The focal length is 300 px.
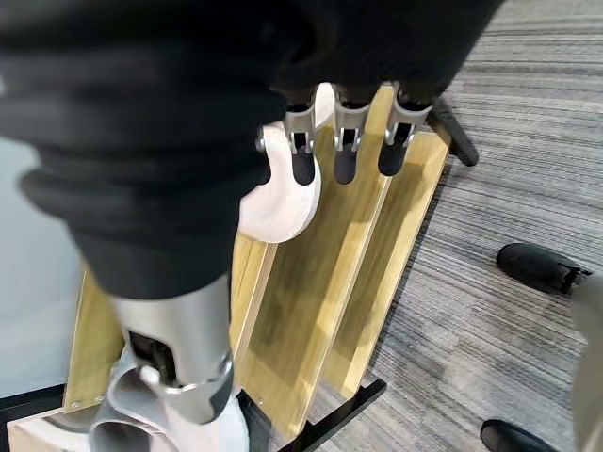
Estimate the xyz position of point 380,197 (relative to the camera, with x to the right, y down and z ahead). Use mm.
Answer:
(121, -57, 392)

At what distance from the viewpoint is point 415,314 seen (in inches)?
24.55

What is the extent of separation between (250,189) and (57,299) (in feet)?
1.40

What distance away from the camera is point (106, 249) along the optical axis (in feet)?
0.17

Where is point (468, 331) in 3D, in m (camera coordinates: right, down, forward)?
(0.338, 0.172, 0.559)

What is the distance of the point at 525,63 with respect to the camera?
51.8 centimetres

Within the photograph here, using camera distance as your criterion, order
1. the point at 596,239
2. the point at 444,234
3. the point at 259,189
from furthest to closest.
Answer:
the point at 444,234 > the point at 596,239 > the point at 259,189

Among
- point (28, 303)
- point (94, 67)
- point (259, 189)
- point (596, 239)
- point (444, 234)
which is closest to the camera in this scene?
point (94, 67)

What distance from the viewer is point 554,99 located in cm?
49.3

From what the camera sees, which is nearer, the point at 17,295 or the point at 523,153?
the point at 17,295

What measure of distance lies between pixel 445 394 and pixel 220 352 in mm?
661

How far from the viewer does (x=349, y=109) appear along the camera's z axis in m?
0.14

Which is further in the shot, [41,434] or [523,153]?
[523,153]

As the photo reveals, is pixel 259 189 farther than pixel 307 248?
No

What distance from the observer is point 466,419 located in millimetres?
553

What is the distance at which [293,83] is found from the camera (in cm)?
6.8

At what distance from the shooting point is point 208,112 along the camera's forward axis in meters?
0.05

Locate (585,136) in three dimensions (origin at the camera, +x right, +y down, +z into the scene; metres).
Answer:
(0.474, -0.167, 0.467)

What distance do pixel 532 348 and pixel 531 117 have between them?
39.8 cm

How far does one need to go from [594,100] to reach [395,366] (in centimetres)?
58.9

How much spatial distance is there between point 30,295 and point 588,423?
502 mm

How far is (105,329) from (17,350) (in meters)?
0.10

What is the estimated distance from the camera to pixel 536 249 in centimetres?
49.4
